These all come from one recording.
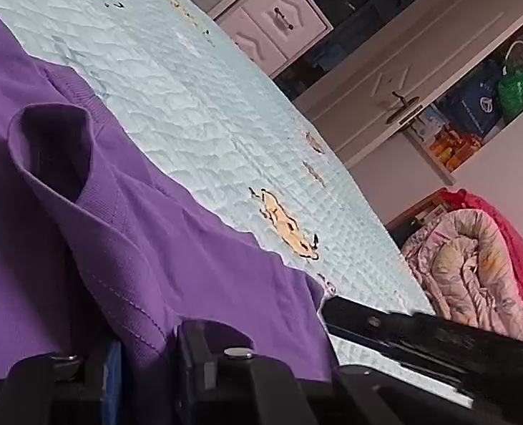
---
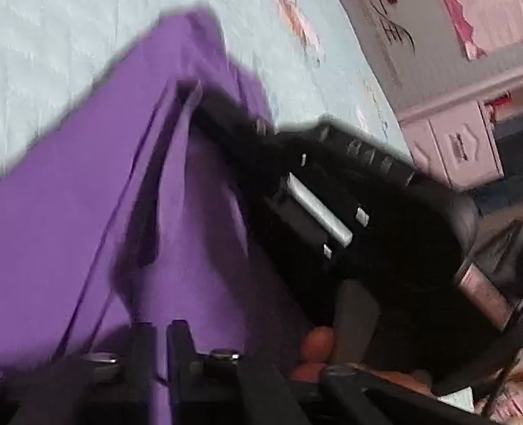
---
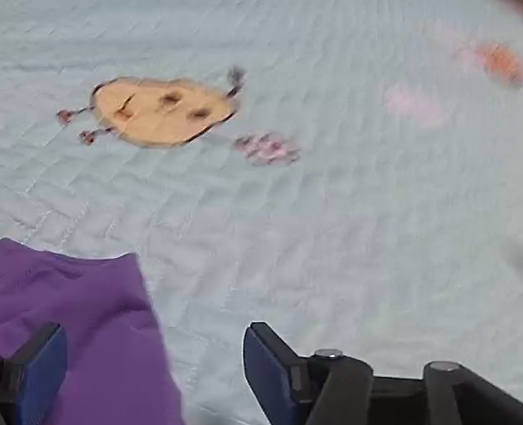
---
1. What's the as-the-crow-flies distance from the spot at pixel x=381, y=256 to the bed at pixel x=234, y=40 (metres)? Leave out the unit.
0.24
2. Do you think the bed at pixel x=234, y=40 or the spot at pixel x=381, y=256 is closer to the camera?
spot at pixel x=381, y=256
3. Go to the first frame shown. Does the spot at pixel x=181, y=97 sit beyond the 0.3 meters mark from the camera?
Yes.
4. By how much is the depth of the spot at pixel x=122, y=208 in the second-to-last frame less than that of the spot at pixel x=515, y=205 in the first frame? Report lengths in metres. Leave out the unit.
2.21
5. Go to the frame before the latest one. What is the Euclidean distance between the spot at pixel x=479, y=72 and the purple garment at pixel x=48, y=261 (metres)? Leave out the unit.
2.25
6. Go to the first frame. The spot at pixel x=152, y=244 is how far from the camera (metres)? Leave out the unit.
0.21
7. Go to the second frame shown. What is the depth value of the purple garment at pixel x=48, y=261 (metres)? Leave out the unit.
0.14
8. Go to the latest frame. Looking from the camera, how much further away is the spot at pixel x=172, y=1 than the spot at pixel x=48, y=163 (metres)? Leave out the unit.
0.20
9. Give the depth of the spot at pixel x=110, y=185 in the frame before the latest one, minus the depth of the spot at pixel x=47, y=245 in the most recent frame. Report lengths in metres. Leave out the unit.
-0.04
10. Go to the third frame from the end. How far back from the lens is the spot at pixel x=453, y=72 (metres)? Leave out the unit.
2.58
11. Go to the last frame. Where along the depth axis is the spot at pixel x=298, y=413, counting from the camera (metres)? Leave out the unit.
0.10
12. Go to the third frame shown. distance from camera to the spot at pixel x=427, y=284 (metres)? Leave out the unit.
0.26
